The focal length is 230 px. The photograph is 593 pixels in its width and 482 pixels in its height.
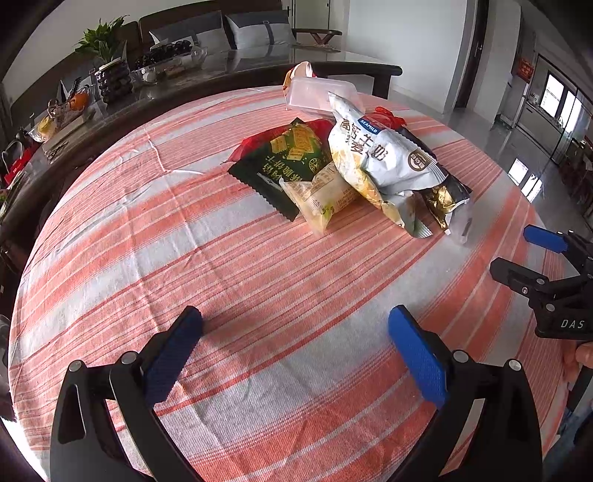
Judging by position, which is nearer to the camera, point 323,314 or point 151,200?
point 323,314

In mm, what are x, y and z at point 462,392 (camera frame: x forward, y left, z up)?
(45, -51, -44)

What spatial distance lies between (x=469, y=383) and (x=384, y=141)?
0.411ft

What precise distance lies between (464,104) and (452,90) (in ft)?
3.682

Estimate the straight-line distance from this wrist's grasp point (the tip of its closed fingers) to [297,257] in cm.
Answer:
3.0

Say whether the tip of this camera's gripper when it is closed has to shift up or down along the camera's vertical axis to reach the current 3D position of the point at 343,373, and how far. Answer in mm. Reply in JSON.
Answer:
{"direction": "down", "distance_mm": 25}

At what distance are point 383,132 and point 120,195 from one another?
0.236m

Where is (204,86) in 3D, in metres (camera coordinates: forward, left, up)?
(0.323, 0.171, 0.304)

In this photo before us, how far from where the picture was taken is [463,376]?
0.051 m

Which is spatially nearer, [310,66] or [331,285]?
[331,285]

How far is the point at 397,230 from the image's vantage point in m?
0.149

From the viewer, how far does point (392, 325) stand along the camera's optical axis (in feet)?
0.342

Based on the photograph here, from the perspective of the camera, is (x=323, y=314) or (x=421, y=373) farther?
(x=323, y=314)

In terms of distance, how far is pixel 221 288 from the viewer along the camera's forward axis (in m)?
0.122

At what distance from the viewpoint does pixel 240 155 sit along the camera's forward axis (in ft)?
0.514

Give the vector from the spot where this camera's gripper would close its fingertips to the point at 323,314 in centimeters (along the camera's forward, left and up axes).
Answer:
(-1.6, -1.4, 0.1)

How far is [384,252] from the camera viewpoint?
137mm

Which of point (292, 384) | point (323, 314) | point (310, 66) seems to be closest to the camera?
point (292, 384)

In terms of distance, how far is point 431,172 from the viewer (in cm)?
11.2

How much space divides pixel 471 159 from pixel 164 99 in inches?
19.98

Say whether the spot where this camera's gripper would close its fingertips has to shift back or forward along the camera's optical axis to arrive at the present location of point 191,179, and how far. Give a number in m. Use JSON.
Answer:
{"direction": "forward", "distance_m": 0.049}

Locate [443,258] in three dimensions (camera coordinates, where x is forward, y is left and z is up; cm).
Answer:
(13.5, -10.3, -0.7)

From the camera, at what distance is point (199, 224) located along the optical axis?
15.0 centimetres

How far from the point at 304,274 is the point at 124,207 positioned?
0.173 m

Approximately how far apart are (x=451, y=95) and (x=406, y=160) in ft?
8.523

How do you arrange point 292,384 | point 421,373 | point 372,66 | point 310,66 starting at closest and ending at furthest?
point 421,373, point 292,384, point 310,66, point 372,66

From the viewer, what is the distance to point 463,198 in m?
0.112
